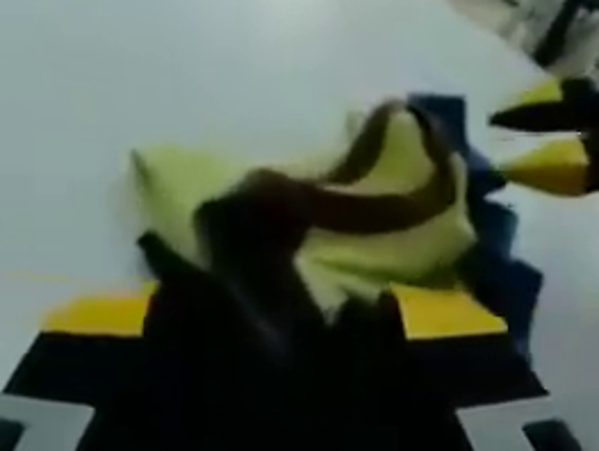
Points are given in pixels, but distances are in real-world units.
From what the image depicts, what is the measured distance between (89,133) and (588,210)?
1.288 ft

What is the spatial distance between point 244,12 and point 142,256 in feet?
0.969

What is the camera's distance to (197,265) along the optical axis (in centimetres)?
20.3

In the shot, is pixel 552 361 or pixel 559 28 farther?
pixel 559 28

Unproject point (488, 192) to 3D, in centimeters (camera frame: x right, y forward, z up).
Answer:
(10.8, 26.5, 1.4)

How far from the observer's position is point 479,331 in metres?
0.094

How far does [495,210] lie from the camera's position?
0.845ft

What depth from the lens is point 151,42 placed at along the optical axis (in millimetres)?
330

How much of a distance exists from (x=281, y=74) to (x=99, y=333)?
12.04 inches

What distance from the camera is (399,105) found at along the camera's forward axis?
0.257 metres

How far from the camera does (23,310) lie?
0.171m

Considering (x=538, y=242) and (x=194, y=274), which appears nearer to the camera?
(x=194, y=274)

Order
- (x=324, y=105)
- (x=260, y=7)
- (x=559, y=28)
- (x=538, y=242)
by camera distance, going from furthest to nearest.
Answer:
(x=559, y=28), (x=260, y=7), (x=324, y=105), (x=538, y=242)

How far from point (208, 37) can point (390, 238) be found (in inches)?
9.40

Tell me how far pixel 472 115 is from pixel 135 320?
1.305ft

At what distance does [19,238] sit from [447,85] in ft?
1.312

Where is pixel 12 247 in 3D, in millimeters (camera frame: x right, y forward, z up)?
(-123, 186, -17)

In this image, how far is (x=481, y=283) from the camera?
24.0cm

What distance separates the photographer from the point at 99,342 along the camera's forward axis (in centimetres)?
8.8

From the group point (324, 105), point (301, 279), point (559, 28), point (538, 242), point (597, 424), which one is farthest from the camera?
point (559, 28)

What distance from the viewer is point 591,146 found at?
0.214 m

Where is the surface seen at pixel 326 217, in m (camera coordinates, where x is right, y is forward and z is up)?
(0.012, 0.217, 0.003)
